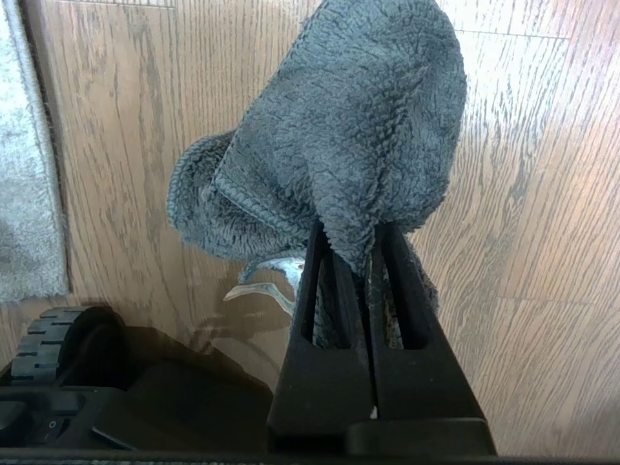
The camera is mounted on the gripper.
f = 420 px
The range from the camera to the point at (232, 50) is 0.41 metres.
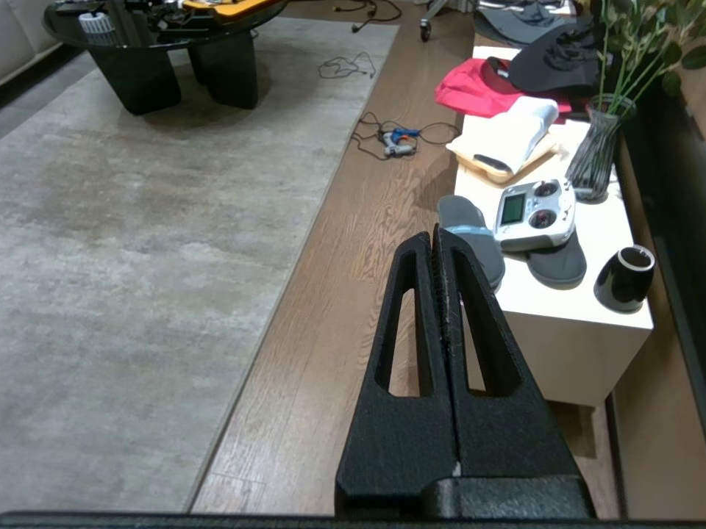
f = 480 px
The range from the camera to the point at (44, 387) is 1.24 metres.
